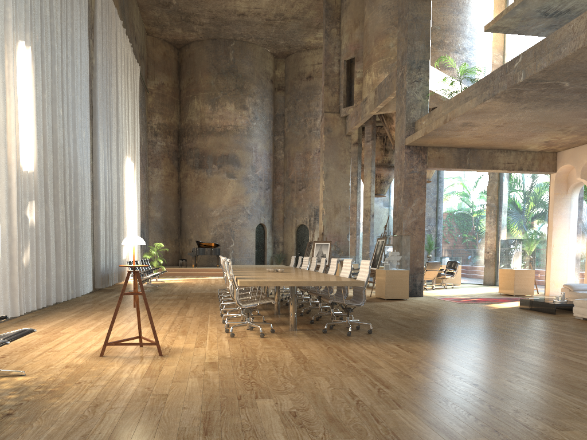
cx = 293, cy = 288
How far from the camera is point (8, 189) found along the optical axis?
7611 millimetres

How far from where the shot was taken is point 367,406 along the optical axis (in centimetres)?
368

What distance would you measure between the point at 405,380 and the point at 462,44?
14.6 meters

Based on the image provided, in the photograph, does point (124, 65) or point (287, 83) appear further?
point (287, 83)

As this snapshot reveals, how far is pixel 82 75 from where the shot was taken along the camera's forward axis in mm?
11776

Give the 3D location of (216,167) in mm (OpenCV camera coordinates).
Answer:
(-3859, -6064, 25215)

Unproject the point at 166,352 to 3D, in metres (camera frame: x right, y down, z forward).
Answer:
(-1.41, 0.71, 5.59)

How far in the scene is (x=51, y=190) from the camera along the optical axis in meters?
9.52

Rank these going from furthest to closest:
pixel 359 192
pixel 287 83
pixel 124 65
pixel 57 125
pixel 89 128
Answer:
pixel 287 83
pixel 359 192
pixel 124 65
pixel 89 128
pixel 57 125

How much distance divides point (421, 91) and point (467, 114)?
3.27 m

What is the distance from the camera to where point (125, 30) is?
18546mm

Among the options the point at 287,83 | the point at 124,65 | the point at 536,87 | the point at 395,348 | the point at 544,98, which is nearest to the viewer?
the point at 395,348

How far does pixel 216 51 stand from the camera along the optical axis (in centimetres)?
2481

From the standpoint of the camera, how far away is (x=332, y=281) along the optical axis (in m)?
6.40

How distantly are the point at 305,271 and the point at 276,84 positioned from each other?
20.9 meters

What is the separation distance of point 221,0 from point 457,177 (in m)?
23.7

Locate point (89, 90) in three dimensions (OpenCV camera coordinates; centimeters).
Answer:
(-531, -515, 1314)

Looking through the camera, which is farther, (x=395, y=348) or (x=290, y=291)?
(x=290, y=291)

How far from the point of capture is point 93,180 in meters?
13.5

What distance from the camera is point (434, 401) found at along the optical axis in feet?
12.6

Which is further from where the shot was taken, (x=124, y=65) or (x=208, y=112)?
(x=208, y=112)

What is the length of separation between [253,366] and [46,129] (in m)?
6.90

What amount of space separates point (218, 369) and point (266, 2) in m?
20.7
